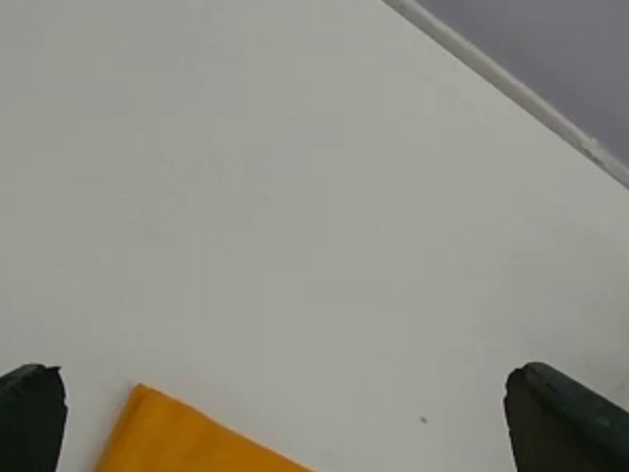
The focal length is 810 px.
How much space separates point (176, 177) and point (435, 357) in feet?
0.617

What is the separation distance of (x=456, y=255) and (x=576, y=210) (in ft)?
0.506

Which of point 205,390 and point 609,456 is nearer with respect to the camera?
point 609,456

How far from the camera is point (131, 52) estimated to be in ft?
1.546

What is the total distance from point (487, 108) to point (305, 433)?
0.330 metres

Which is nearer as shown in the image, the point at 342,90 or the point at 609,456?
the point at 609,456

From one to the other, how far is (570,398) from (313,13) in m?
0.490

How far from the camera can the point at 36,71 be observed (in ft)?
1.414

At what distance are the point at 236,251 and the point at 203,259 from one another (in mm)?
22

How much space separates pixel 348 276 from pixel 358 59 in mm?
178

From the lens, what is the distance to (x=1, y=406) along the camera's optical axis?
11.9 cm

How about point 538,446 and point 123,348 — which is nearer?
point 538,446

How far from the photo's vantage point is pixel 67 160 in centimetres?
41.7

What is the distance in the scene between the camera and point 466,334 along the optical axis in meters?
0.514

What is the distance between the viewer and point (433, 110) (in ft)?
1.967

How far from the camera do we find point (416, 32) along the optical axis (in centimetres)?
63.2

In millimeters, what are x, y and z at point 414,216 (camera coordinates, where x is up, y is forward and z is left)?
(12, 537, -66)

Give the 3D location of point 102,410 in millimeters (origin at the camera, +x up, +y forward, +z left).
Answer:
(-80, 367, 97)

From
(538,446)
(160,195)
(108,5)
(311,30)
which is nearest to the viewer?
(538,446)

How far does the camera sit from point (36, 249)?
385 mm

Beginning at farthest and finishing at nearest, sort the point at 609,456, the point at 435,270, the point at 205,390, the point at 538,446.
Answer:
the point at 435,270, the point at 205,390, the point at 538,446, the point at 609,456

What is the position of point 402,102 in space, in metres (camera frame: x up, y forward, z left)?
(0.094, 0.585, -0.063)

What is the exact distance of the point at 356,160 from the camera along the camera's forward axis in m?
0.531
